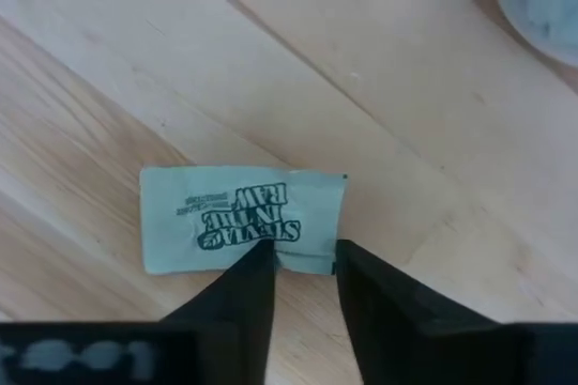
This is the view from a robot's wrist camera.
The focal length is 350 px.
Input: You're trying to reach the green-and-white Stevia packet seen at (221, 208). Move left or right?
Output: Left, judging by the image.
